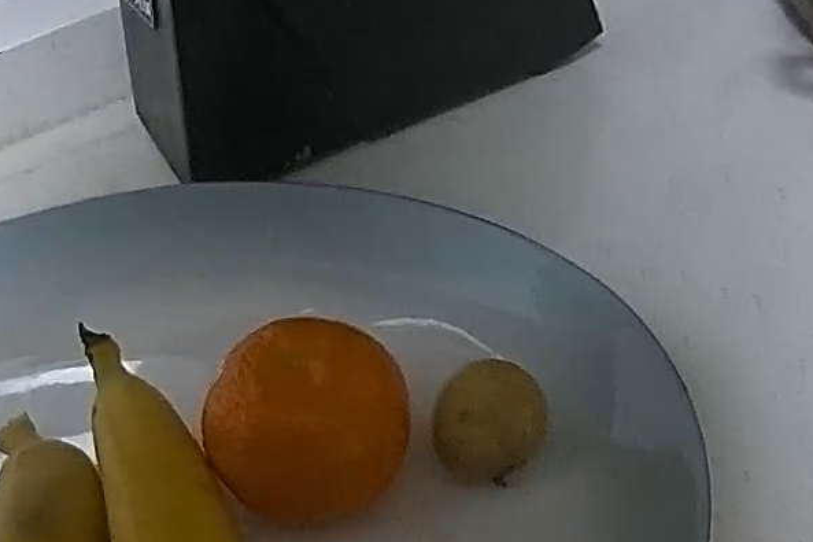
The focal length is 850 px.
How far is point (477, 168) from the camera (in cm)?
28.2
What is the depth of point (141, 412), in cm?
18.6
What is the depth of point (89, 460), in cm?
21.0
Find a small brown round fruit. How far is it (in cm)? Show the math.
Location: (487, 427)
Opposite edges: (490, 360), (490, 482)
Span in pixels = 482 - 360 = 122 px
Physical span: about 2.7 cm
Depth = focal length * physical span / span in pixels = 850 * 2.7 / 122 = 18.8 cm
